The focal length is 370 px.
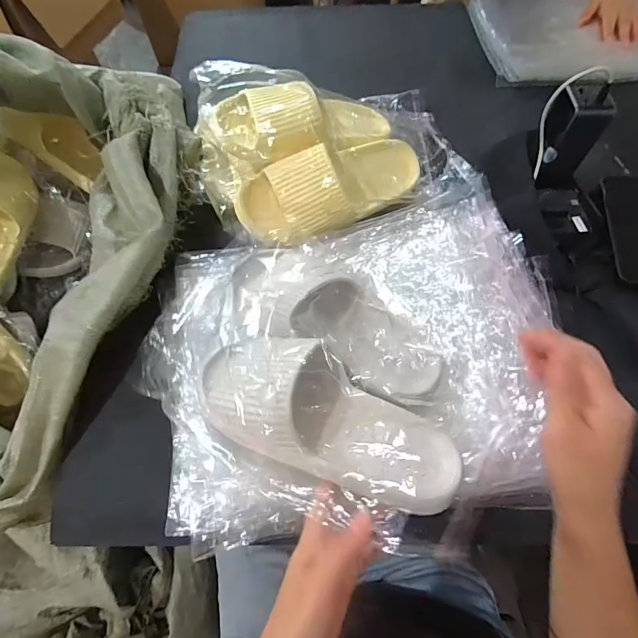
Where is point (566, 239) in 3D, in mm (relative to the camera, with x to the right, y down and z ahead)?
(316, -101, 480)

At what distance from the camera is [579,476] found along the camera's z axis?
0.823 ft

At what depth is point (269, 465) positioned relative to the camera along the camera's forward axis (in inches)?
13.00

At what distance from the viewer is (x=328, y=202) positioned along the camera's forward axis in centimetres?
47.3

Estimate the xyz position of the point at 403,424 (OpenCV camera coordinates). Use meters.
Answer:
(0.077, 0.097, 0.339)

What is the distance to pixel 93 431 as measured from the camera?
0.40 meters

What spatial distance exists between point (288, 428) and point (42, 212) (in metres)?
0.60

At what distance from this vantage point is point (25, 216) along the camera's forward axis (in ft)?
1.93

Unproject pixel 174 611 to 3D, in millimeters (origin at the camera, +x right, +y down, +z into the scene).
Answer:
(-222, 449, 555)

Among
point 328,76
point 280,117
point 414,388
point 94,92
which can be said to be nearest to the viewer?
point 414,388

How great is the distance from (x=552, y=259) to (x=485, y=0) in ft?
2.29

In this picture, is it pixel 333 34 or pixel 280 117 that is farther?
pixel 333 34

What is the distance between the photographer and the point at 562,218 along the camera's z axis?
48.5 centimetres

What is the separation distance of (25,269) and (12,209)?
0.09 meters

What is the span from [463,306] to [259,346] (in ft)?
0.77

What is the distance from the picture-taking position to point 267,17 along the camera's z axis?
0.84m

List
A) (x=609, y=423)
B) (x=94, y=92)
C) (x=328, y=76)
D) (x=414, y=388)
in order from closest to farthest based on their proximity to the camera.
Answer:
(x=609, y=423), (x=414, y=388), (x=94, y=92), (x=328, y=76)

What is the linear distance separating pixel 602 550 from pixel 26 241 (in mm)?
800

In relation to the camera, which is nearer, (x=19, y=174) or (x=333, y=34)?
(x=19, y=174)

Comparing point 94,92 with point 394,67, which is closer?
point 94,92

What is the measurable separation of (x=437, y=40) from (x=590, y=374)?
0.79m

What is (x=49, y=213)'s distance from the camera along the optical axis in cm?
62.7

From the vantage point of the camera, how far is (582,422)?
24.9cm
